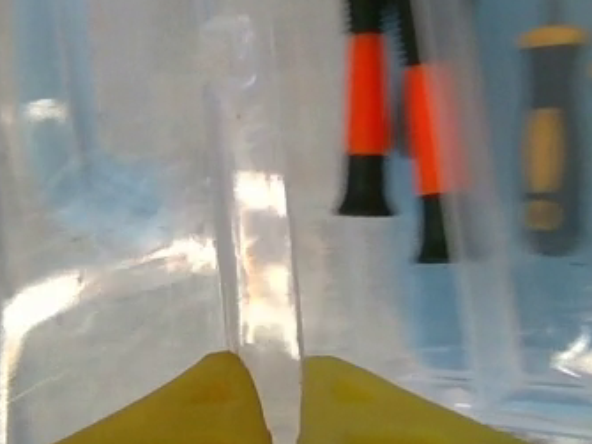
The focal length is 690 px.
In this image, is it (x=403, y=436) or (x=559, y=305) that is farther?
(x=559, y=305)

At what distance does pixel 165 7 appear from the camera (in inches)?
14.15

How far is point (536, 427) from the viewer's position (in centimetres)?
28.2

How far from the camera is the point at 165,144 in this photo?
369mm

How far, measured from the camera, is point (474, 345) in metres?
0.292

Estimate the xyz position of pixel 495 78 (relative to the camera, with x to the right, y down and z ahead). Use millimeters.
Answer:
(81, -58, 278)

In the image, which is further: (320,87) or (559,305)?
(320,87)

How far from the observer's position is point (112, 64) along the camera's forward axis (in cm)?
37.8

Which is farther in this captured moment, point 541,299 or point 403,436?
point 541,299

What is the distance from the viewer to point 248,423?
0.250 ft

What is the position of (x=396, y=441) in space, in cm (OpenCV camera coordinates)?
(1.0, 2.2, 7.4)

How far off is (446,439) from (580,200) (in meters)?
0.215

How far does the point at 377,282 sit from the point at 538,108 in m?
0.106

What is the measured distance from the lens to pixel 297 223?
1.120 feet

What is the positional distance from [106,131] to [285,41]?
0.122 metres

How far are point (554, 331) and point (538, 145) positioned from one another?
0.236 feet

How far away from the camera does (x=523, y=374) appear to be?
0.925 ft
